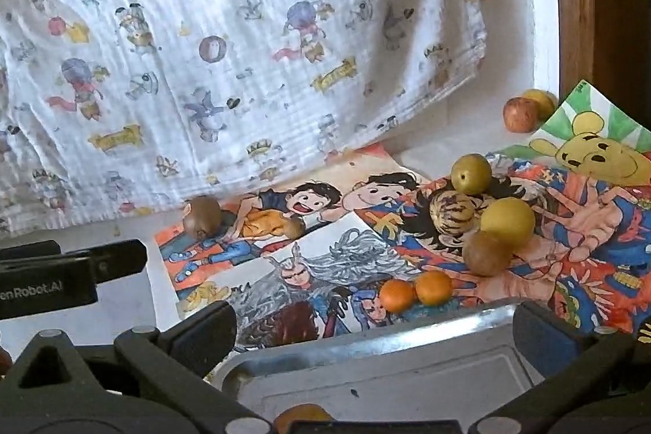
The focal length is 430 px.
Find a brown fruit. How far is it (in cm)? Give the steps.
Location: (485, 255)
Opposite edges: (463, 247), (511, 262)
Span in the image = √((511 − 463)² + (262 − 247)²) = 50 px
Real span ≈ 5.2 cm
Distance from the camera = focal length × real span / span in the image = 430 × 5.2 / 50 = 44.7 cm
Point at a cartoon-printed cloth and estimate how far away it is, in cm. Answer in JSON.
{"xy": [157, 4], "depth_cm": 43.6}
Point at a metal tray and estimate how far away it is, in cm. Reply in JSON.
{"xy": [460, 367], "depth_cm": 33.7}
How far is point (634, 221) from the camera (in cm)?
43.3
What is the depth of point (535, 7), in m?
0.724
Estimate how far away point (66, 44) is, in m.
0.402
